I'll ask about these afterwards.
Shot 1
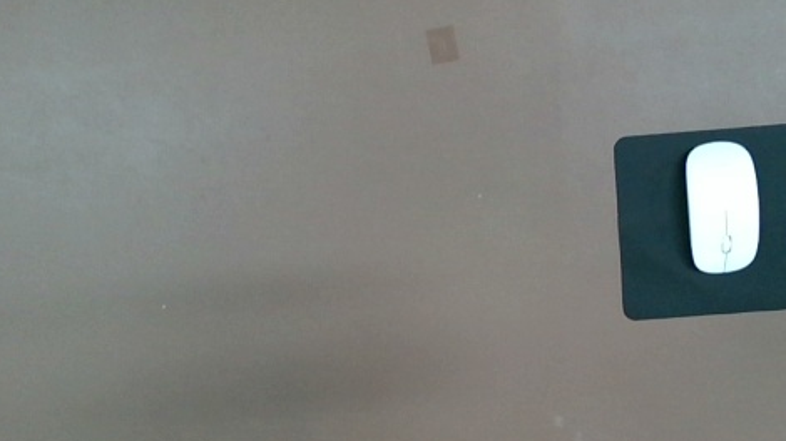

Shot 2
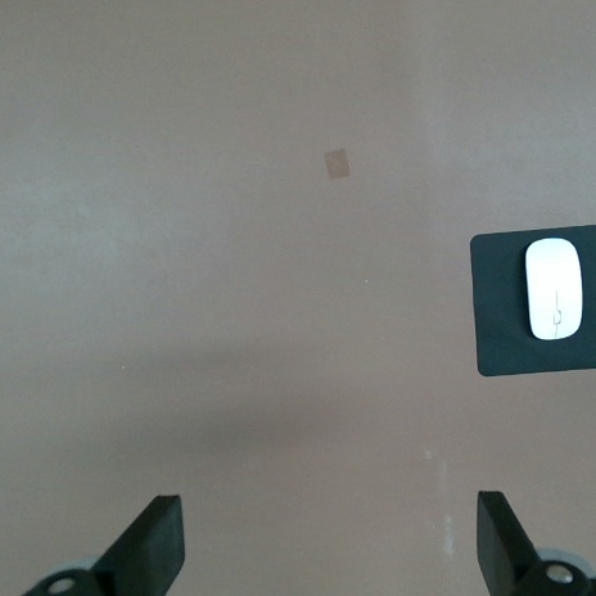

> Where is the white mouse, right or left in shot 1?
right
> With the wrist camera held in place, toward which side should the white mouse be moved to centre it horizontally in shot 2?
left
